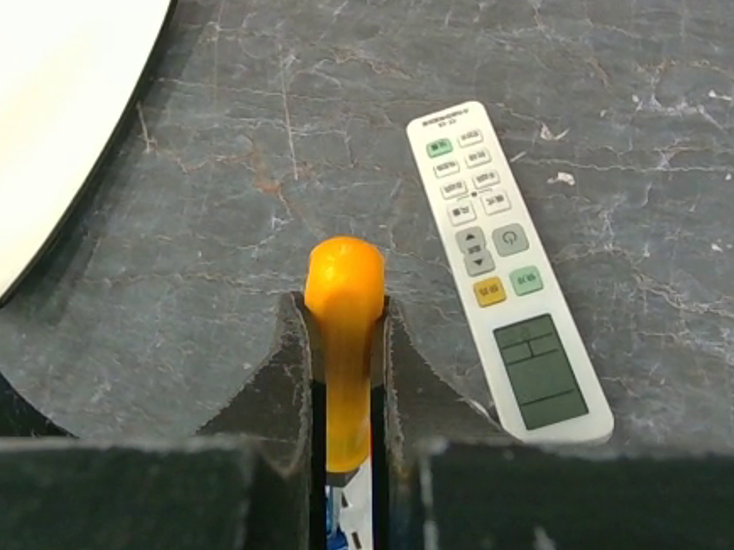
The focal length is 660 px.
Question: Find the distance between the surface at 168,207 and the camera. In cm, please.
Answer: 32 cm

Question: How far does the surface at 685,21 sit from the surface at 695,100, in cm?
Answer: 5 cm

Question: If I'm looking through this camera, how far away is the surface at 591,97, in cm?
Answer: 30 cm

